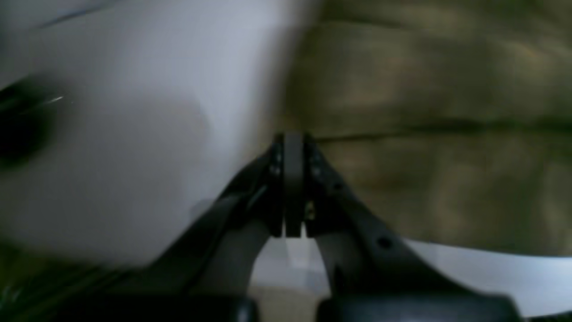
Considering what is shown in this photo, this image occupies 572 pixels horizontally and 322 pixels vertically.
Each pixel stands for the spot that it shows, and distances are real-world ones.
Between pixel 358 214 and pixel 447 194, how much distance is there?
121 mm

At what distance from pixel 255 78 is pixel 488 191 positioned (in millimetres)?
175

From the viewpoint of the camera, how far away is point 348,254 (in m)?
0.069

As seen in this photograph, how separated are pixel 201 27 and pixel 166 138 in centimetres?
9.3

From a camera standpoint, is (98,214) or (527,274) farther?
(98,214)

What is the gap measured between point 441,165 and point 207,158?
0.552 ft

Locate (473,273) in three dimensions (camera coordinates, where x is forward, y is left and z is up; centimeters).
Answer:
(15.6, -11.9, -7.1)

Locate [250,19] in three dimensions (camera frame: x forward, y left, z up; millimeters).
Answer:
(182, 30, 109)

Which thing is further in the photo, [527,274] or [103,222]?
[103,222]

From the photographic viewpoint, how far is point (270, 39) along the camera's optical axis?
17.9 centimetres

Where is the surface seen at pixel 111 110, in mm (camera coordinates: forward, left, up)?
(212, 157, 47)

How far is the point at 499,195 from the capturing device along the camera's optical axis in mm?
153

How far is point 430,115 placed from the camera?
15.9cm

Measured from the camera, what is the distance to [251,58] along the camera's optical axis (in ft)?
0.599

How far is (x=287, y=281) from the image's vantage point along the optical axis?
0.182 m

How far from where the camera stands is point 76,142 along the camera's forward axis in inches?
8.73

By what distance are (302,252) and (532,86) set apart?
0.184 meters

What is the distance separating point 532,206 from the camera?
149 millimetres

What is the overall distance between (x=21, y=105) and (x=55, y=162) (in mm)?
56

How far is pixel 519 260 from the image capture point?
151 mm

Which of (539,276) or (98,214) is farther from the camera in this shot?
(98,214)
